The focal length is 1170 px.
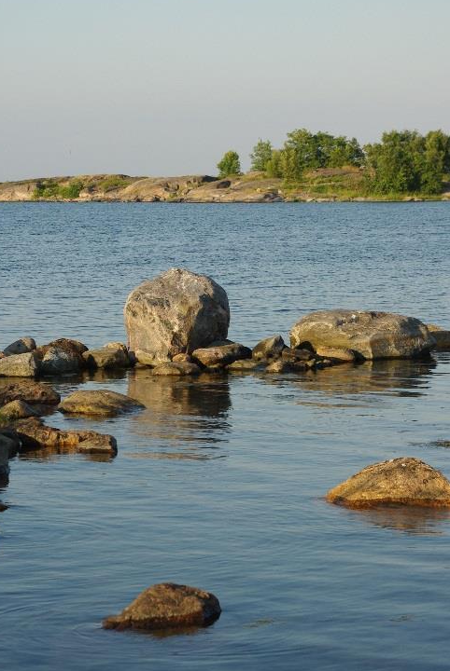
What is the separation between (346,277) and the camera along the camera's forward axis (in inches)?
2114

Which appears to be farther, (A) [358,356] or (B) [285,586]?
(A) [358,356]

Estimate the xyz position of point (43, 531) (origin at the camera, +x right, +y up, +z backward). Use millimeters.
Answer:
(-2162, -2339, -13879)

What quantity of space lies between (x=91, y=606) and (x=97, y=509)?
12.1 ft

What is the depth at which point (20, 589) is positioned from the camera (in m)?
11.7

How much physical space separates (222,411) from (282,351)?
6822 mm

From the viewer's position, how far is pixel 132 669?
9.63 metres

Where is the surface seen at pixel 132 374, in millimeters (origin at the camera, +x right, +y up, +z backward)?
(-2188, -913, -27601)

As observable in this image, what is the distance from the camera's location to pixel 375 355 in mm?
29177

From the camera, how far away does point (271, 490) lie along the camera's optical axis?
15728 millimetres

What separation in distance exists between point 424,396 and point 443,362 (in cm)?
507

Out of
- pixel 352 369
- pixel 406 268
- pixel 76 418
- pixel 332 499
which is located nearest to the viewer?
pixel 332 499

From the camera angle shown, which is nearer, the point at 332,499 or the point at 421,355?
the point at 332,499

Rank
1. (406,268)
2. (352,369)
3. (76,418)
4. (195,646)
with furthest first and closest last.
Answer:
(406,268)
(352,369)
(76,418)
(195,646)

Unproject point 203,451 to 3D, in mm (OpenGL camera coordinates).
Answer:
(-333, -1842, -18560)

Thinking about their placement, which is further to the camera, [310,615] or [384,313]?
[384,313]

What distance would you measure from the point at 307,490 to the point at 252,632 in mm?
5321

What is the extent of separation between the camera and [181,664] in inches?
383

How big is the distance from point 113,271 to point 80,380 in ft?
102

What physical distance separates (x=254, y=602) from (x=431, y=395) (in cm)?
1310

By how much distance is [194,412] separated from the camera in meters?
22.3

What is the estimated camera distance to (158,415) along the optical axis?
22.0m

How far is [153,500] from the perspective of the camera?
1525 centimetres
